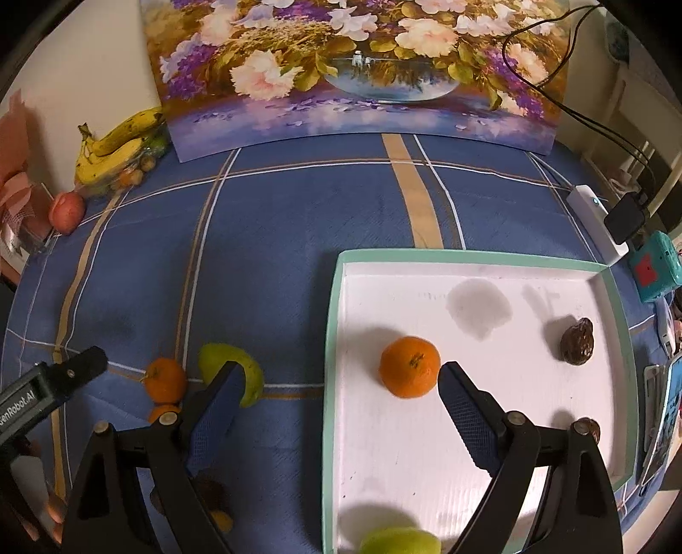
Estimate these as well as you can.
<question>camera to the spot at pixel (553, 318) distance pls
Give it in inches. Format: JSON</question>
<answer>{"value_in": 6.8}</answer>
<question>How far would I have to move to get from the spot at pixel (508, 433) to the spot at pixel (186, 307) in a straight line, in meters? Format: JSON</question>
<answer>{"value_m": 0.228}</answer>
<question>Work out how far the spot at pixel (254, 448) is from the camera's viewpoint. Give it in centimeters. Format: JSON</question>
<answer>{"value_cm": 14.8}</answer>
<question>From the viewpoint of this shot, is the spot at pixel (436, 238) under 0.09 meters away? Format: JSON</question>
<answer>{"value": false}</answer>
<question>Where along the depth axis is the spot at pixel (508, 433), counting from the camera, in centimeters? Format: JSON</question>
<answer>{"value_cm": 6.2}</answer>
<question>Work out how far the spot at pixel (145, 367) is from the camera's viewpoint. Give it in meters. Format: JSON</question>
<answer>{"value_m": 0.171}</answer>
